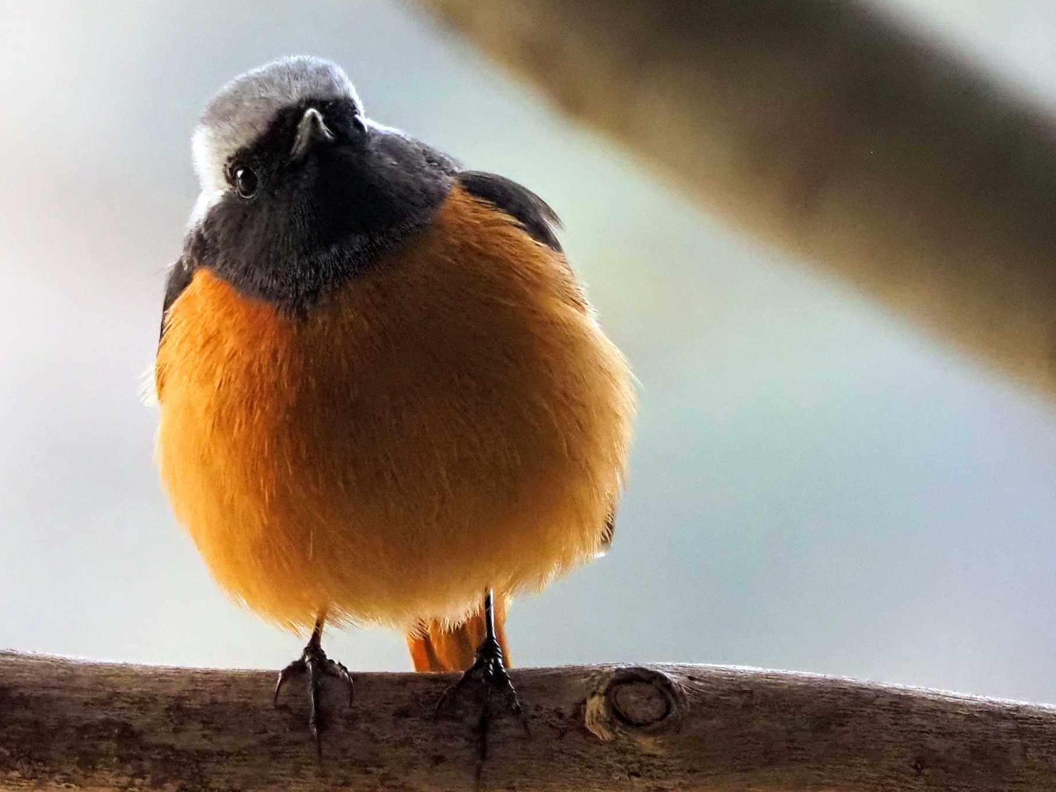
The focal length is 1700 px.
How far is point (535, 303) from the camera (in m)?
0.279
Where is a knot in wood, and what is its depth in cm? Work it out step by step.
Pixel: (632, 703)
Opposite edges: (586, 709), (679, 696)
Span in the image = √((679 − 586)² + (709 − 696)²) = 94 px
True span ≈ 1.4 cm
Distance = focal length × true span ÷ span in the image = 1700 × 1.4 ÷ 94 = 25.3 cm
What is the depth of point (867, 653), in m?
0.331
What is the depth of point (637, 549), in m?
0.348
